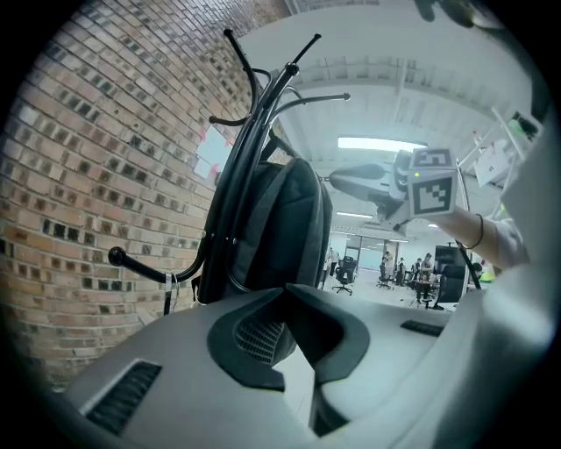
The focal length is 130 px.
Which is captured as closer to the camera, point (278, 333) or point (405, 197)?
point (278, 333)

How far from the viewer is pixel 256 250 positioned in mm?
201

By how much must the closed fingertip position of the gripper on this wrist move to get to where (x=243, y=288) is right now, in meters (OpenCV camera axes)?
(-0.068, 0.046, 0.076)

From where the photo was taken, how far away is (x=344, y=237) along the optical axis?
4.220m

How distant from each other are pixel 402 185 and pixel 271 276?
0.781ft

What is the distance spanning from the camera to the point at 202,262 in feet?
0.571

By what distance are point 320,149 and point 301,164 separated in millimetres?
2645

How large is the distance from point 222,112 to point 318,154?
2304 millimetres

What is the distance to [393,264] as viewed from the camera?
3858 millimetres

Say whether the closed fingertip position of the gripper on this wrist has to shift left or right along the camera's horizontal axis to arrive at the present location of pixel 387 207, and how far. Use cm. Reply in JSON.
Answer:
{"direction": "right", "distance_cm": 15.2}

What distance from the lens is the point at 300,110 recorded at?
63.14 inches

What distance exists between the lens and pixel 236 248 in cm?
20.6

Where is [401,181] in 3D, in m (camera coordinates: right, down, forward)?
(0.168, -0.058, 0.145)

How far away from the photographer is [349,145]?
1574 mm

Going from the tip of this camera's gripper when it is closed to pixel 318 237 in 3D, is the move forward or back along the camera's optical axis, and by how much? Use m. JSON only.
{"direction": "forward", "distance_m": 0.098}

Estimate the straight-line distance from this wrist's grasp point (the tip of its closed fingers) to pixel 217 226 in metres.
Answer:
0.141

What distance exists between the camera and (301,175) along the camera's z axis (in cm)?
21.2

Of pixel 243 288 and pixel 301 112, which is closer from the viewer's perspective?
pixel 243 288

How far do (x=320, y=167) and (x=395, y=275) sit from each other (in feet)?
15.748

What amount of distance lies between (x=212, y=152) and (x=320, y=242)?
82.5 centimetres

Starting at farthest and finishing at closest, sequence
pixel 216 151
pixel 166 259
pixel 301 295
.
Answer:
pixel 216 151
pixel 166 259
pixel 301 295

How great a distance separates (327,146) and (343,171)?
100.39 inches

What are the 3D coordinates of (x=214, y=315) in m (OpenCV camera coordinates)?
(-0.038, 0.052, 0.061)

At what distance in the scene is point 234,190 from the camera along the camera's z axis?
0.203 metres

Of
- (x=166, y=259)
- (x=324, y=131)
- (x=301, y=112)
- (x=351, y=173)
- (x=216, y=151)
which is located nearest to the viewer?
(x=351, y=173)

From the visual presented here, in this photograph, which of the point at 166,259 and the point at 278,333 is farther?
the point at 166,259

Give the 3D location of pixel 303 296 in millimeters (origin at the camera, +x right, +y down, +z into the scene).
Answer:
(15, 51, 84)
